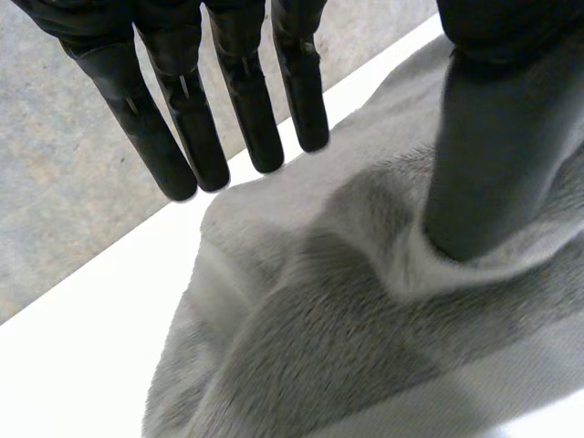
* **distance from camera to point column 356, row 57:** 72 centimetres
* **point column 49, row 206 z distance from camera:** 54 centimetres
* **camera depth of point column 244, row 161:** 58 centimetres
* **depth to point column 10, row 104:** 49 centimetres
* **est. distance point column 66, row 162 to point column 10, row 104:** 10 centimetres
